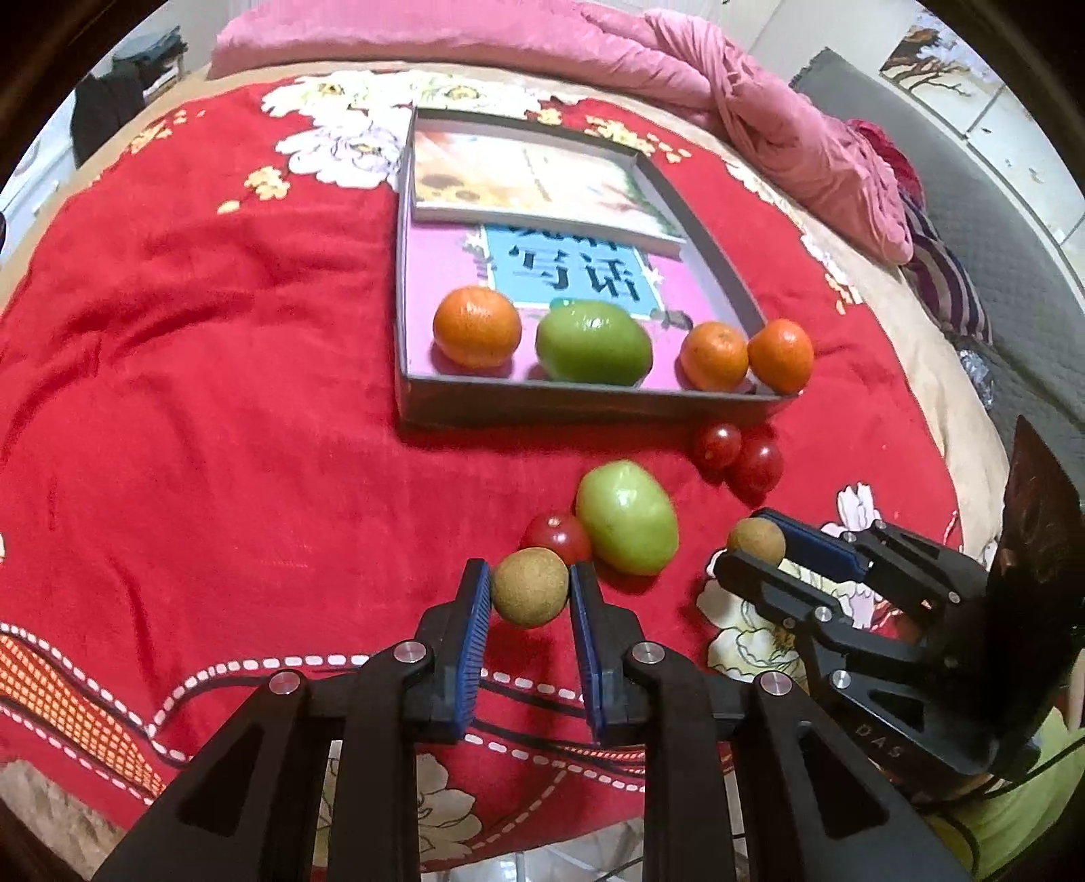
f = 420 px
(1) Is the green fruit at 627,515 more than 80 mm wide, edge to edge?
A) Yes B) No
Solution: B
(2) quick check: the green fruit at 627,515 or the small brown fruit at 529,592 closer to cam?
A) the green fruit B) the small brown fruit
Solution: B
